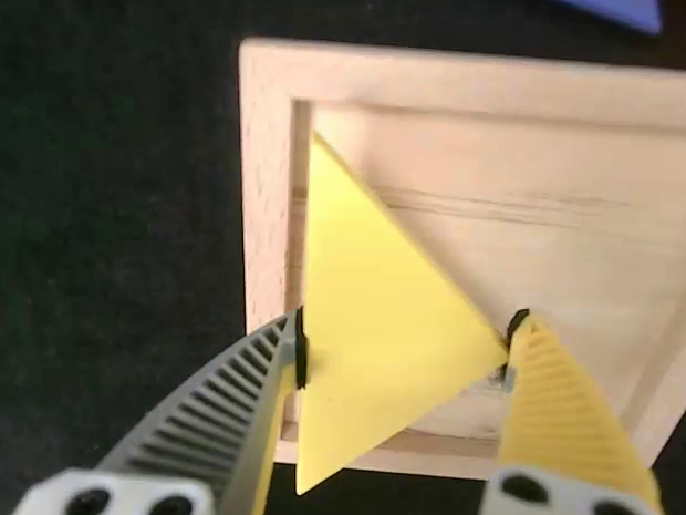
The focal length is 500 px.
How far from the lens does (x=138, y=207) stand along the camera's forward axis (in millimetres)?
120

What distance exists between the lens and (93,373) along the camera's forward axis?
0.488ft

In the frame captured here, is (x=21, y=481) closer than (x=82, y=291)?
No

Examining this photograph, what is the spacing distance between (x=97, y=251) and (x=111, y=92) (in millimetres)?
42

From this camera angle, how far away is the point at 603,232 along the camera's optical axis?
0.386ft

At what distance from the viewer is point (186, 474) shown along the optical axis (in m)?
0.078

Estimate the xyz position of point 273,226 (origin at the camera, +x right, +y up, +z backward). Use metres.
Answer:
(-0.016, 0.007, -0.115)

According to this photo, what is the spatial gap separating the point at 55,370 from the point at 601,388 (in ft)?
0.516

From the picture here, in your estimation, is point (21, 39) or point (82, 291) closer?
point (21, 39)

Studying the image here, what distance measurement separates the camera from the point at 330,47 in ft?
0.324

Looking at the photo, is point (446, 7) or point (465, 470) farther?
point (465, 470)

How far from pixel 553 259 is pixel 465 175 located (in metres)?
0.032

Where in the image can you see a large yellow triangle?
(380, 335)

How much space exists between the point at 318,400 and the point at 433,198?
0.057 m

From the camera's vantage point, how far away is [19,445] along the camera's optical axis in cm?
17.0

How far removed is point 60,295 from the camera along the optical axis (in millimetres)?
134

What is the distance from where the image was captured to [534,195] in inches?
4.48

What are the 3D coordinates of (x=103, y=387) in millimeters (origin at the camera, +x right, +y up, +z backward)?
(-72, -39, -152)
